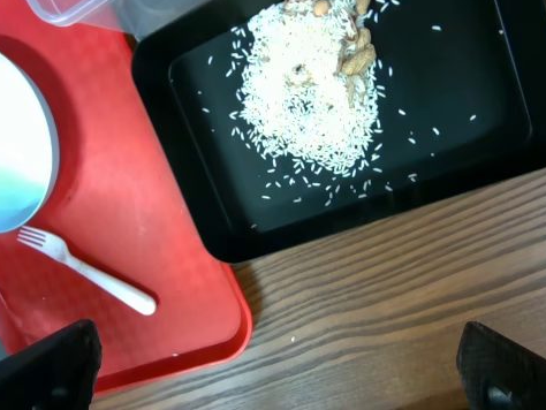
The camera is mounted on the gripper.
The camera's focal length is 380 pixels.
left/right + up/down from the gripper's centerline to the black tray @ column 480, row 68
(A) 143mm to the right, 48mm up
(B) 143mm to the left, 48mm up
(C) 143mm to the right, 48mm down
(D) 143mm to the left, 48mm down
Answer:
A
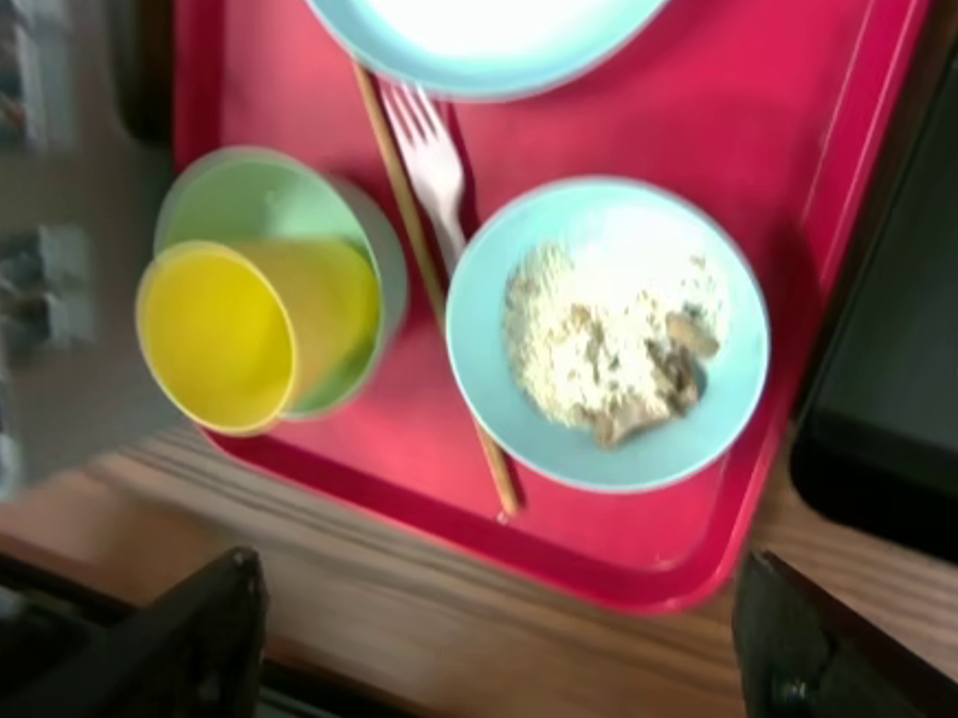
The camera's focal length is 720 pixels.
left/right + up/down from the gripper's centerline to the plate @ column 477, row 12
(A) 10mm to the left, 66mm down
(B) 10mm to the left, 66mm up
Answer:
B
